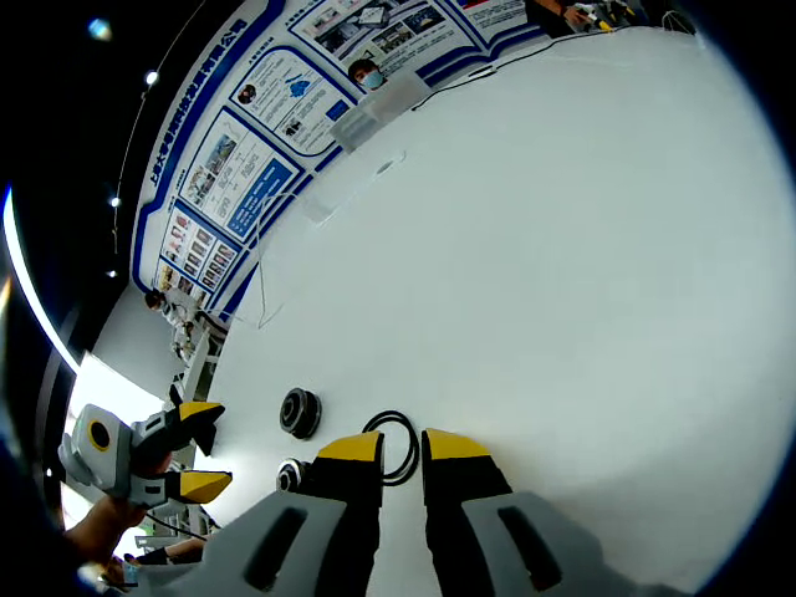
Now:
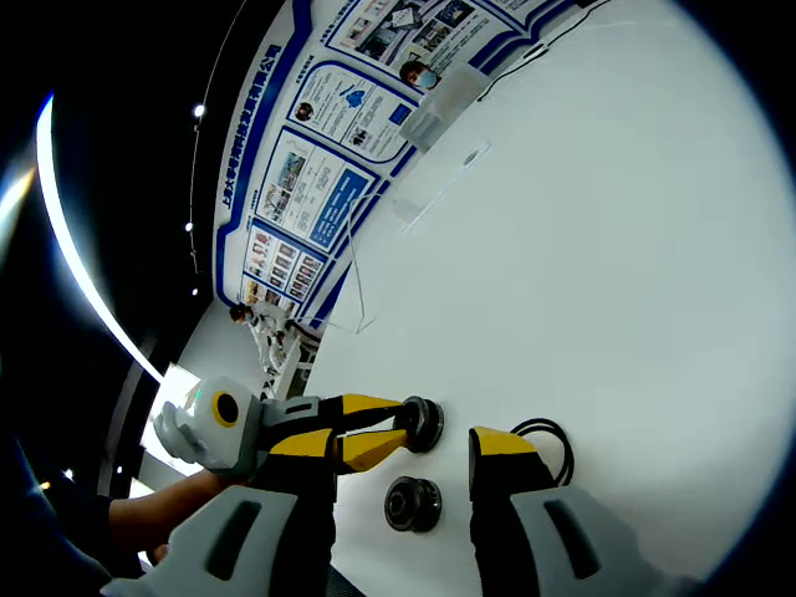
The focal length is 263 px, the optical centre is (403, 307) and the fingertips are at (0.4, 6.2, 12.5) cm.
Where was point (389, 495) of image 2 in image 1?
[279, 474]
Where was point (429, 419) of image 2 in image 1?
[307, 409]
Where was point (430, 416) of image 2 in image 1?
[309, 406]
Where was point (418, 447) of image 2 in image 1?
[300, 433]
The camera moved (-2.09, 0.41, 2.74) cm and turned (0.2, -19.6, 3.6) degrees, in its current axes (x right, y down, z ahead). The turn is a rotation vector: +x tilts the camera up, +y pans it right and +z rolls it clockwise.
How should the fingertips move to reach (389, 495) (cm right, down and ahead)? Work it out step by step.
Same point in image 1: (279, 474)
Lens distortion: too large to triangulate
Estimated depth: about 15.5 cm
Right of the camera: about -1.0 cm
Down from the camera: about 13.6 cm
Offset = (right, down, depth) - fingertips = (-1.0, 13.6, 15.5) - (0.4, 6.2, 12.5) = (-1.4, 7.4, 3.0) cm
Between the fingers? no
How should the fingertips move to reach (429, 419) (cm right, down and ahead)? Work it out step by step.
Same point in image 1: (307, 409)
Lens distortion: too large to triangulate
Estimated depth: about 17.6 cm
Right of the camera: about 1.9 cm
Down from the camera: about 8.0 cm
Offset = (right, down, depth) - fingertips = (1.9, 8.0, 17.6) - (0.4, 6.2, 12.5) = (1.5, 1.8, 5.1) cm
Between the fingers? no
